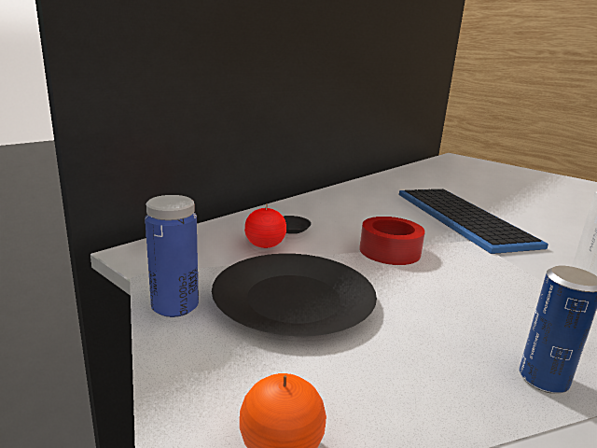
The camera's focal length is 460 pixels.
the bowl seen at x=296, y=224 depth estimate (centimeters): 92.5
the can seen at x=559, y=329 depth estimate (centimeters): 47.2
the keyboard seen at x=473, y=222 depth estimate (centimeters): 95.5
